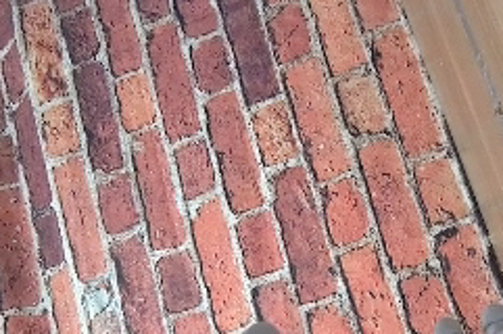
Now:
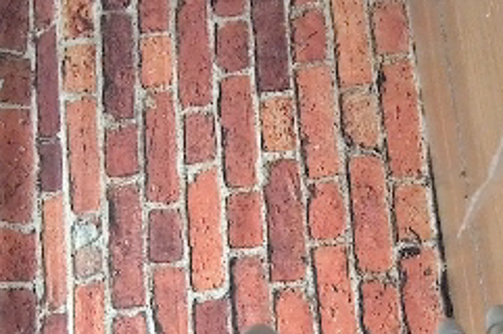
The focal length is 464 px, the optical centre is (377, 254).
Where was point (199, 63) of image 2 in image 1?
[180, 92]
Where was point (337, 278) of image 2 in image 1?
[372, 283]
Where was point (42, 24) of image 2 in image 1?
[16, 96]
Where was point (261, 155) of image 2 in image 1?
[263, 170]
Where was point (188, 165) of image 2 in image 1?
[189, 201]
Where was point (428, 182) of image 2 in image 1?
[451, 153]
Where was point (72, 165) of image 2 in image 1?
[70, 233]
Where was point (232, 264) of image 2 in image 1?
[255, 294]
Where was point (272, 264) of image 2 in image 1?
[298, 284]
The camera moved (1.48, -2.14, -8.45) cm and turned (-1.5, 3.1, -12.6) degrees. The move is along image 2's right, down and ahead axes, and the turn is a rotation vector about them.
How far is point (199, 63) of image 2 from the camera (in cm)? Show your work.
In image 1: (180, 92)
Lens distortion: small, but non-square pixels can throw off triangulation
Estimated depth ≈ 80.0 cm
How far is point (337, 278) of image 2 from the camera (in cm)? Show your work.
In image 1: (372, 283)
Lens distortion: small
Without the rotation = (372, 283) rotated by (1.5, -3.1, 12.6) degrees = (342, 266)
Shift in y = 266 - 278 = -12 px
Pixels from centre = 266 - 254 = 12 px
Depth = (focal length × move down - pixels from centre × move ahead) / shift = (464 × (-2.14) - 12 × (-8.45)) / (-12) = (-992.96 - (-101.4)) / (-12) = -891.56 / (-12) = 74.3 cm
